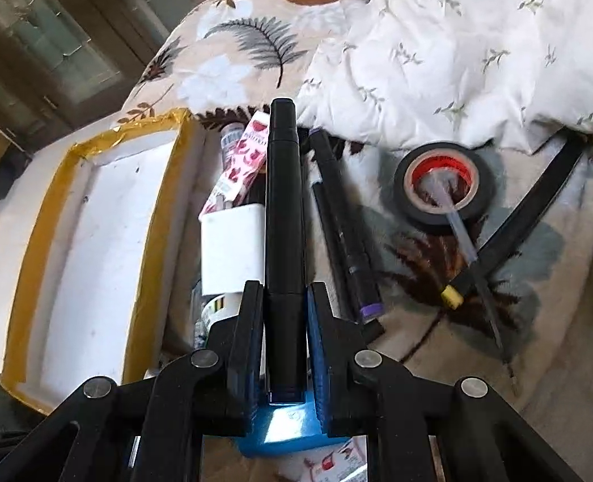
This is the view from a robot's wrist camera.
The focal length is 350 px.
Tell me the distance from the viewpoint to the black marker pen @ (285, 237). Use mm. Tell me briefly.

Around 128mm.

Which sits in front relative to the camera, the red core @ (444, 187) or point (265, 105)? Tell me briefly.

The red core @ (444, 187), it seems.

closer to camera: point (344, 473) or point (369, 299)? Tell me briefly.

Point (344, 473), it seems.

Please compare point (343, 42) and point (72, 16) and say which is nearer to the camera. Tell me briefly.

point (343, 42)

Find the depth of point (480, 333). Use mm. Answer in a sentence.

I'd estimate 163mm.

